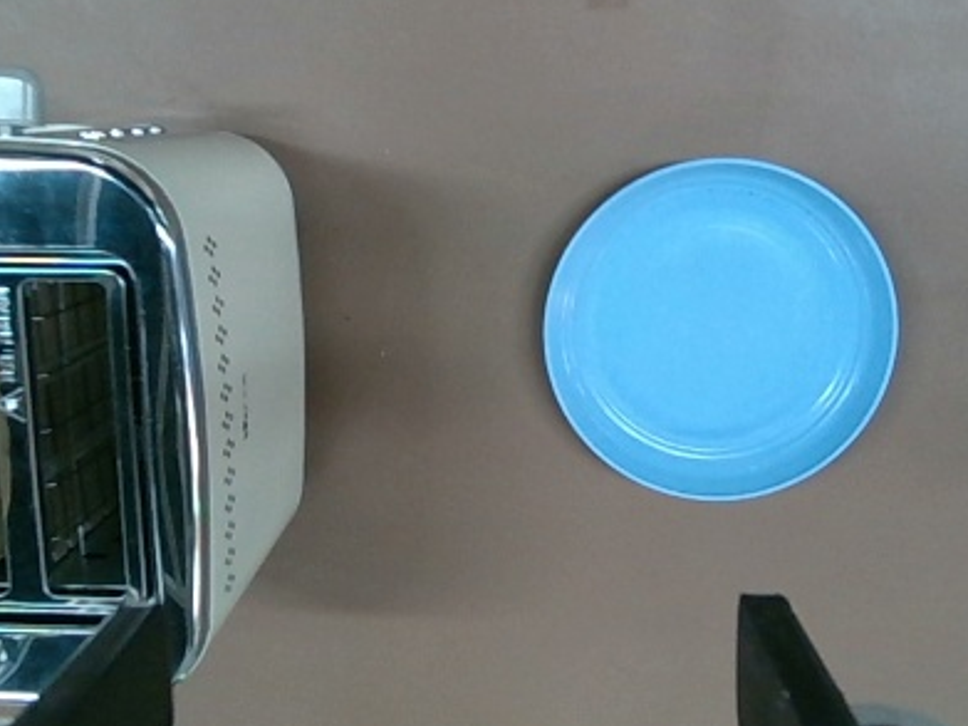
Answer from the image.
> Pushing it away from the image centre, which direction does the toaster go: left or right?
left
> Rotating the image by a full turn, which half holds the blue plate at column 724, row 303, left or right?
right
